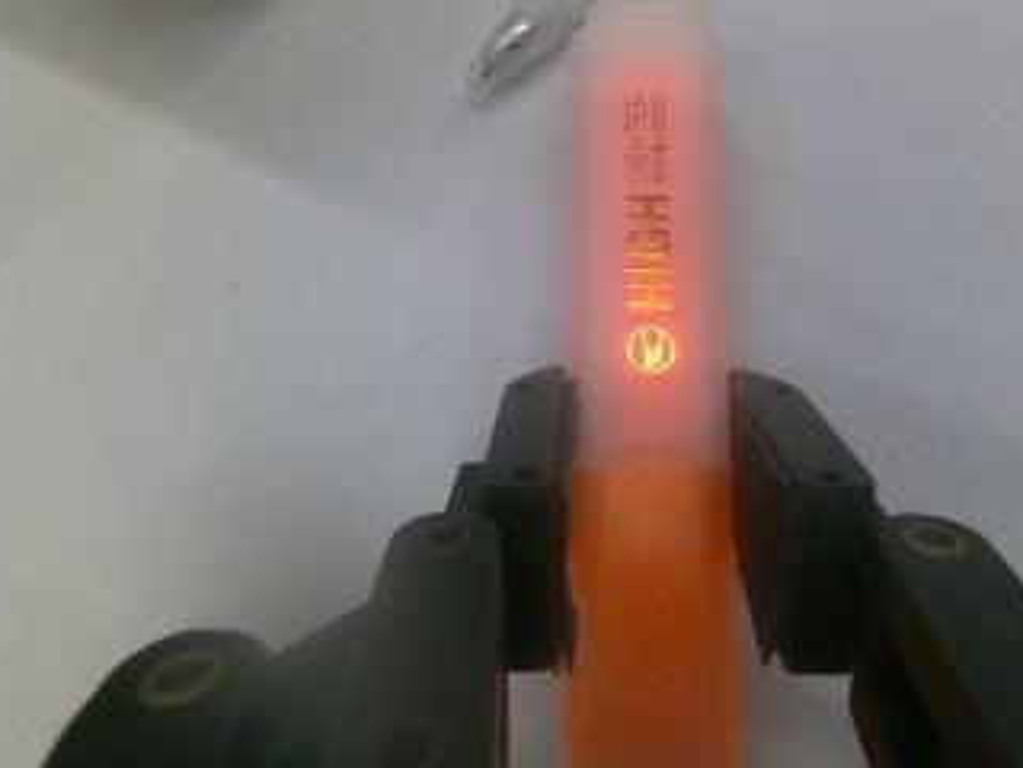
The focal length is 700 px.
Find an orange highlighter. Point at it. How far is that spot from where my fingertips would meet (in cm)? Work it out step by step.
Where the fingertips would meet: at (638, 436), depth ≈ 11.2 cm
Orange highlighter: at (653, 718), depth ≈ 7.7 cm
Forward = object depth − fingertip depth = 7.7 − 11.2 = -3.5 cm
Right of the fingertips ≈ -0.1 cm
Down from the fingertips ≈ 2.9 cm
Total distance = √(forward² + right² + down²) = √((-3.5)² + (-0.1)² + 2.9²) = 4.5 cm
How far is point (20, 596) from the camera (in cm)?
12.0
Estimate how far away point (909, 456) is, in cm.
11.9
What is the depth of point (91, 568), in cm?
12.1
